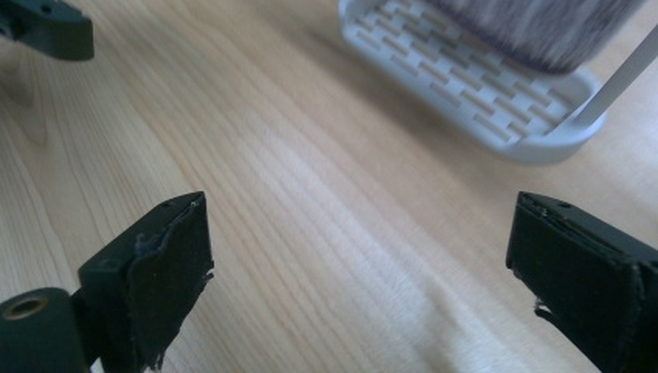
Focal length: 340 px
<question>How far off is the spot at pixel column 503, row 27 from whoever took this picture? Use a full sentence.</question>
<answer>The spot at pixel column 503, row 27 sits 5.0 inches from the camera.</answer>
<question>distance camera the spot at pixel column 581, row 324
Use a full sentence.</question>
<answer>From the viewpoint of this photo, the spot at pixel column 581, row 324 is 2.8 inches away.</answer>
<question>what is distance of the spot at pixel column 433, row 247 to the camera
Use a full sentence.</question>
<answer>The range from the camera to the spot at pixel column 433, row 247 is 6.0 inches.</answer>
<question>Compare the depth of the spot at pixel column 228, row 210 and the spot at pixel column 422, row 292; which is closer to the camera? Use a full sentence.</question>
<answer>In this photo, of the spot at pixel column 228, row 210 and the spot at pixel column 422, row 292, the one closer to the camera is the spot at pixel column 422, row 292.</answer>
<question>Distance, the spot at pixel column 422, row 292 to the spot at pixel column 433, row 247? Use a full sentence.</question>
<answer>In the real scene, the spot at pixel column 422, row 292 and the spot at pixel column 433, row 247 are separated by 0.8 inches, point to point.</answer>
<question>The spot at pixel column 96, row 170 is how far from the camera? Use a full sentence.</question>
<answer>From the lens, the spot at pixel column 96, row 170 is about 7.3 inches away.</answer>
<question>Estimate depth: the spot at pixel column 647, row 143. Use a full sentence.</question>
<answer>Along the camera's viewing axis, the spot at pixel column 647, row 143 is 6.7 inches out.</answer>
